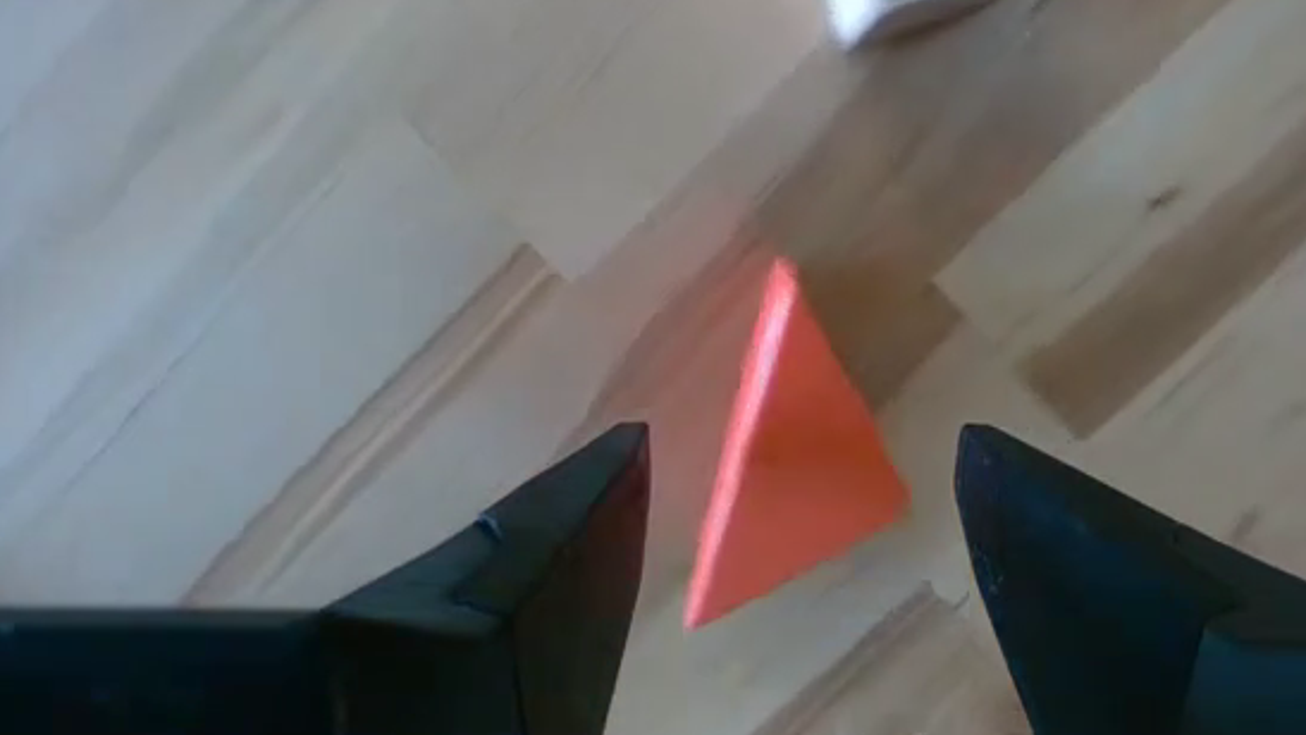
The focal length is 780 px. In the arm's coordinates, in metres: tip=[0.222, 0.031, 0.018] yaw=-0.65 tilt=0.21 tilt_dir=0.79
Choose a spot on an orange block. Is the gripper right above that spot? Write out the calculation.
Orange block: pixel (812, 490)
Spot straight below the gripper: (810, 444)
Offset right in the picture ≈ 0.001 m
Offset up in the picture ≈ -0.008 m
Picture right, in the arm's axes = (cos(yaw), sin(yaw)) = (cos(-0.65), sin(-0.65)) = (0.796, -0.605)
Picture up, in the arm's axes = (-sin(yaw), cos(yaw)) = (0.605, 0.796)
Move = offset right · picture right + offset up · picture up = 0.001 · (0.796, -0.605) + (-0.008) · (0.605, 0.796) = (-0.004, -0.007) m
New position = tip + move = (0.222, 0.031) + (-0.004, -0.007) = (0.218, 0.024) m
Distance to move = √((-0.004)² + (-0.007)²) = 0.008 m
Lined up (within 0.02 m)? 0.008 < 0.02, so yes
